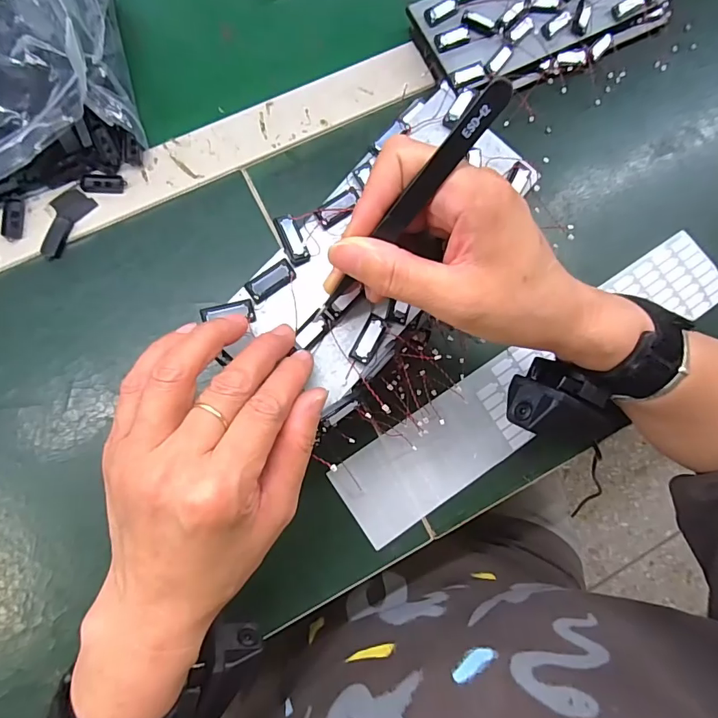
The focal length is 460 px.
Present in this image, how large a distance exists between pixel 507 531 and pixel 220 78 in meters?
0.510

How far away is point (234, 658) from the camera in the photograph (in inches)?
9.67

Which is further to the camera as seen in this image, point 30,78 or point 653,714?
point 30,78

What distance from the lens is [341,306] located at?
0.817 feet

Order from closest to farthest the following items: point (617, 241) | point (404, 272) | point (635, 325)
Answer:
point (404, 272)
point (635, 325)
point (617, 241)

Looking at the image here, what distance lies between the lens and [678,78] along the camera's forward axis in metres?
0.380

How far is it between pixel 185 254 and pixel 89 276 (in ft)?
0.220

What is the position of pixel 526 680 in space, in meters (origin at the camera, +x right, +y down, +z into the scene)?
(0.086, 0.166, 0.237)

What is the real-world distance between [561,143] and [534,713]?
0.382 m

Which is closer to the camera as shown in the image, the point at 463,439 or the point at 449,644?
the point at 449,644

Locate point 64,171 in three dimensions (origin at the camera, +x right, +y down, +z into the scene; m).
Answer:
(-0.210, -0.134, 0.328)

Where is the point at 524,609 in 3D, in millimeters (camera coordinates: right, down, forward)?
(103, 156, 286)

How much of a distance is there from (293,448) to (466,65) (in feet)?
1.015

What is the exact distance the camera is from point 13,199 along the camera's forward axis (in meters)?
0.316

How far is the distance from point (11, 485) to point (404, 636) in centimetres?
27.3

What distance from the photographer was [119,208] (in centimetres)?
32.8

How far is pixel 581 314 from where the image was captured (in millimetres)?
220

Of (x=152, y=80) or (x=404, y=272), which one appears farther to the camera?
(x=152, y=80)

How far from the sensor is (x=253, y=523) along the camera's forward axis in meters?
0.203

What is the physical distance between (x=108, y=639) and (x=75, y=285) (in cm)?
22.4

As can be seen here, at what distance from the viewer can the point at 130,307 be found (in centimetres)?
31.6

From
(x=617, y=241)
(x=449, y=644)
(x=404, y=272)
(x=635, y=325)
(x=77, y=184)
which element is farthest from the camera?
(x=617, y=241)

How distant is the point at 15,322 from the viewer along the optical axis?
1.006 ft
